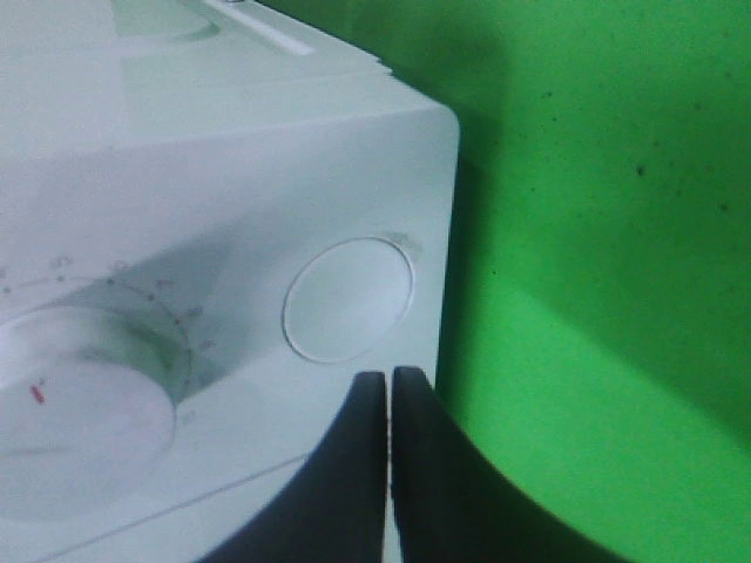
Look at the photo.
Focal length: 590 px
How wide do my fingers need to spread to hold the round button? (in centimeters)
3.5 centimetres
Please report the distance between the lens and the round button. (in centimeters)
13.9 centimetres
